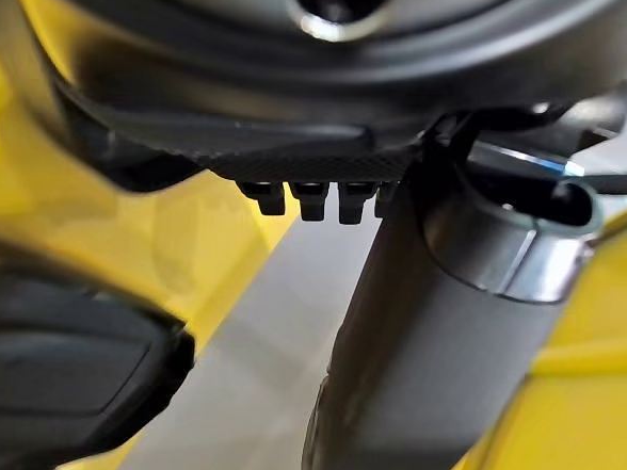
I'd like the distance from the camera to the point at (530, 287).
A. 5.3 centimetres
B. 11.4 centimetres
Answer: A
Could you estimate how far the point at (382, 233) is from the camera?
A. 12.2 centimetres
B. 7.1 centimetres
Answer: B
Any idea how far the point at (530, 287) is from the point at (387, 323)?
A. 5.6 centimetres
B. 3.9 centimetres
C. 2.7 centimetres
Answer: C
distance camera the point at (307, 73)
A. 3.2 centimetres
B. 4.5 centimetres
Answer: B
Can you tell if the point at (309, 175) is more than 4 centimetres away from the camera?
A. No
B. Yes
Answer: B
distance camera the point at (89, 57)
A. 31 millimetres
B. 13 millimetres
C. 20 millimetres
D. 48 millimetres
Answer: D
